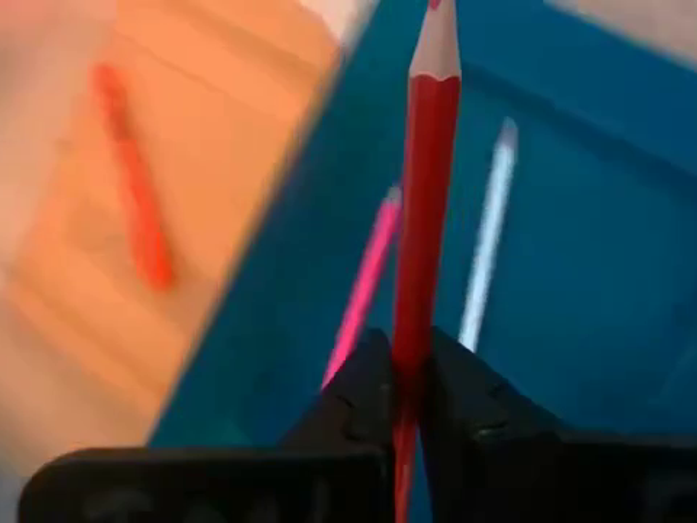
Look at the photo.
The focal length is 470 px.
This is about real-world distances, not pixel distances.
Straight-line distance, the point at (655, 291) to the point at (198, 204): 230 millimeters.
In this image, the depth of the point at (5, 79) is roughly 299 millimeters.
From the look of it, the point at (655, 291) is 201 millimeters from the camera.
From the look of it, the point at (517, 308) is 218 millimeters from the camera.
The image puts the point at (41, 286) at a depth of 302 millimeters.
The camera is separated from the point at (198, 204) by 264 millimeters.
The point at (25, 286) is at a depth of 307 millimeters.
